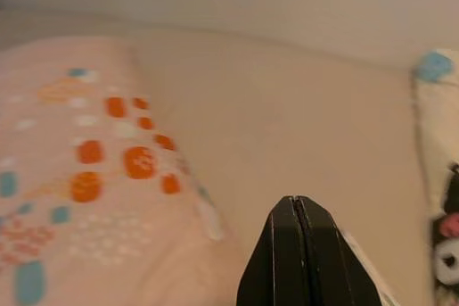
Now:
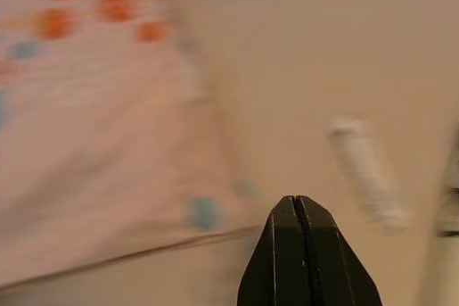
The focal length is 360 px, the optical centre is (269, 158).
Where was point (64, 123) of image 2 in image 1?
[108, 281]
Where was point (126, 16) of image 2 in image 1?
[150, 171]
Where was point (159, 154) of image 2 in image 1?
[199, 298]
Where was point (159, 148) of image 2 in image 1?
[198, 292]
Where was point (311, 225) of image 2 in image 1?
on the gripper
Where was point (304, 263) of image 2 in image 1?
on the gripper
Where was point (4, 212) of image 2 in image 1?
out of view
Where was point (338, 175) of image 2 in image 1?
hidden
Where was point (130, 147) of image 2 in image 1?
[172, 295]
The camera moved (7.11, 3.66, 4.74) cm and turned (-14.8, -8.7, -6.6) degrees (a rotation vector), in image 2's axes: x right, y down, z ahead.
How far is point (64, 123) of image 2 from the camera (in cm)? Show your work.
Match in image 1: (108, 281)
Lens distortion: small
Corrected for the turn = (108, 281) rotated by (14.8, 8.7, 6.6) degrees = (169, 166)
Parallax in x = 169 − 64 = 105 px
Pixels from centre = 169 − 269 = -100 px
Depth = (focal length × move right − pixels from centre × move ahead) / parallax = (360 × 7.11 − (-100) × 4.74) / 105 = (2559.6 − (-474)) / 105 = 3033.6 / 105 = 28.9 cm
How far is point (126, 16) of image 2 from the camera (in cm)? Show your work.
Match in image 1: (150, 171)
Lens distortion: small
Corrected for the turn = (150, 171) rotated by (14.8, 8.7, 6.6) degrees = (211, 67)
Parallax in x = 211 − 126 = 85 px
Pixels from centre = 211 − 269 = -58 px
Depth = (focal length × move right − pixels from centre × move ahead) / parallax = (360 × 7.11 − (-58) × 4.74) / 85 = (2559.6 − (-274.92)) / 85 = 2834.52 / 85 = 33.3 cm
